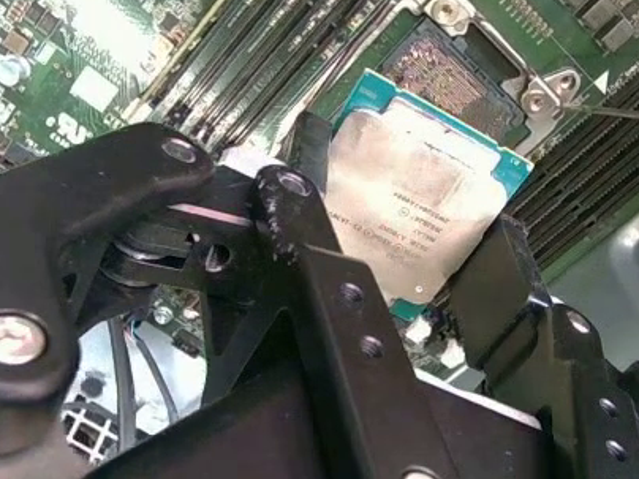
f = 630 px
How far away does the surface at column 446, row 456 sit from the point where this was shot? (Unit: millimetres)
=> 71 mm.
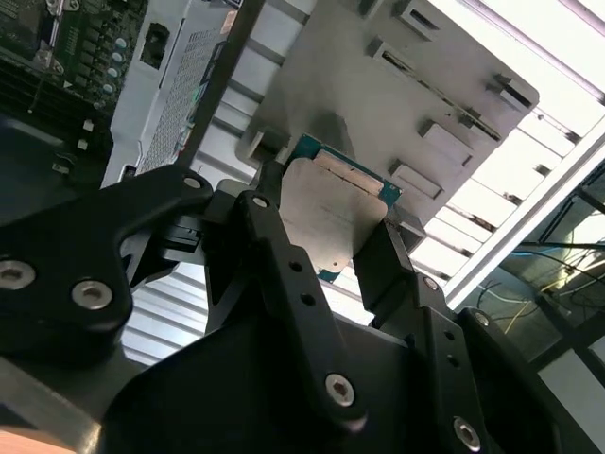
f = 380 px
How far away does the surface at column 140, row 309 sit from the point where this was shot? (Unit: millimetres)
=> 487 mm.
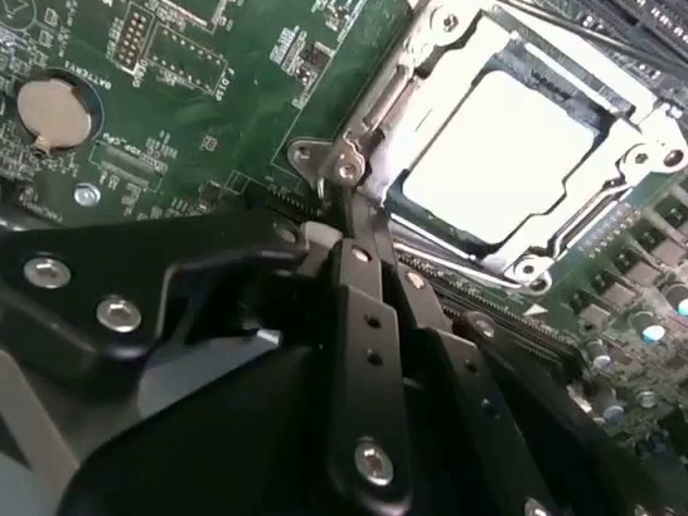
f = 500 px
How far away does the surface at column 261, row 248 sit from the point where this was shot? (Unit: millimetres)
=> 106 mm.
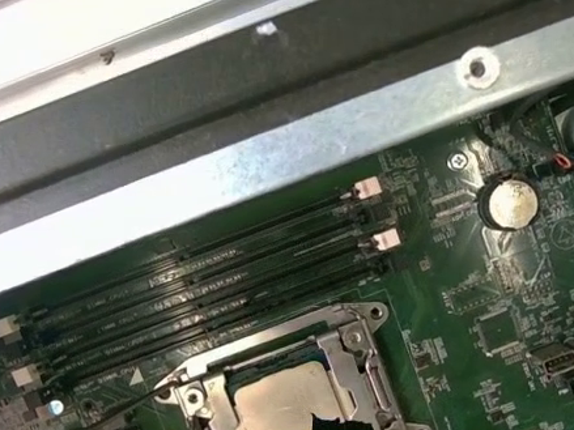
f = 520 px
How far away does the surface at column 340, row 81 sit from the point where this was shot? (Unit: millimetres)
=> 63 mm.
